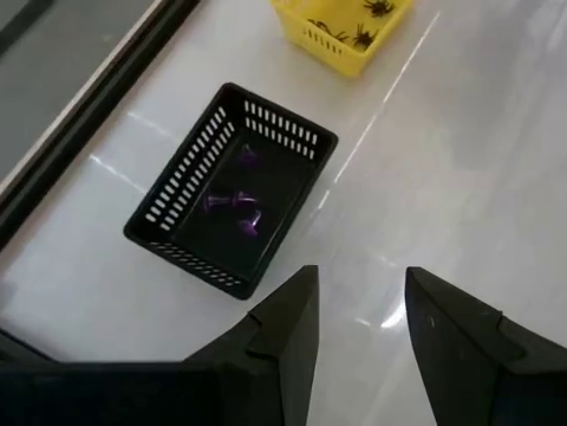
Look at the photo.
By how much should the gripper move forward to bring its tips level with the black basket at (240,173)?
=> Something like 25.6 centimeters.
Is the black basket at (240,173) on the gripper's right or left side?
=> left
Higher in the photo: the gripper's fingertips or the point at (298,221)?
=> In the photo, the point at (298,221) appears higher than the gripper's fingertips.
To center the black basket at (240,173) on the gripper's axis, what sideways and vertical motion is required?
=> The gripper should go 9.5 centimeters left and 2.9 centimeters down.
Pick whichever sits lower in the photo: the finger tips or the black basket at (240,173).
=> The finger tips are lower in the photo.
